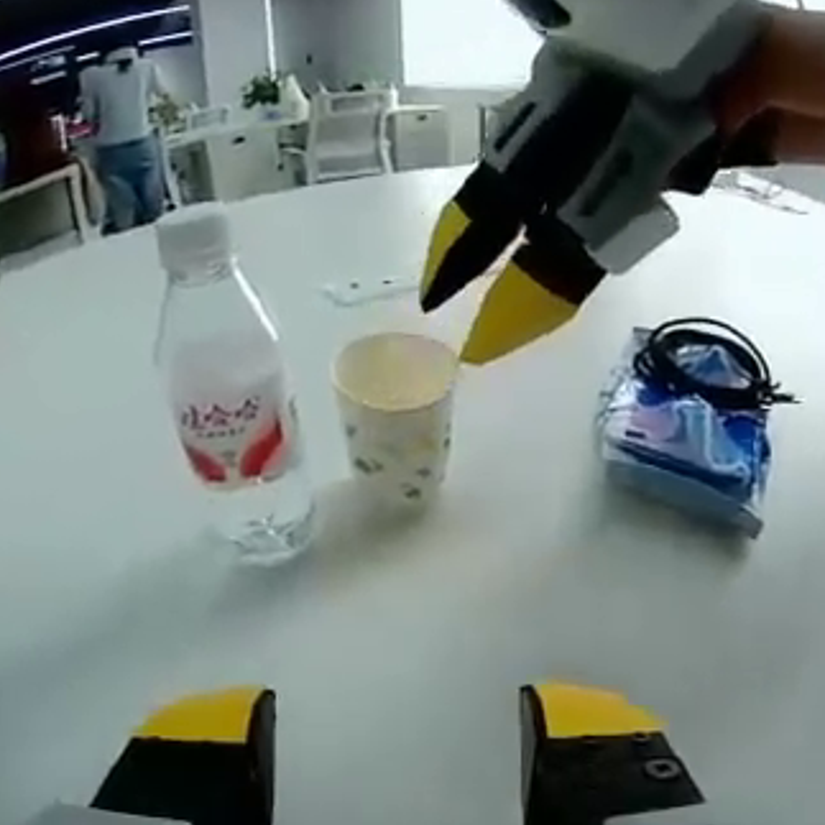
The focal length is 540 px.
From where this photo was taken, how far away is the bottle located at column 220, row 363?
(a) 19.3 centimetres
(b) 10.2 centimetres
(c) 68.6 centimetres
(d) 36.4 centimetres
(a) 19.3 centimetres
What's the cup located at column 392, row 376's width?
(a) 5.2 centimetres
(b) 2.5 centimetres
(a) 5.2 centimetres
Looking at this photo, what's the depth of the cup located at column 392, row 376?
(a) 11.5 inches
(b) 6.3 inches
(a) 11.5 inches
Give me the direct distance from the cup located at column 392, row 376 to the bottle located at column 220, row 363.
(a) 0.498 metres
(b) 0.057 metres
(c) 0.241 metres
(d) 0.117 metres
(d) 0.117 metres
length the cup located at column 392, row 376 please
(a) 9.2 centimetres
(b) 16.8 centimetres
(a) 9.2 centimetres
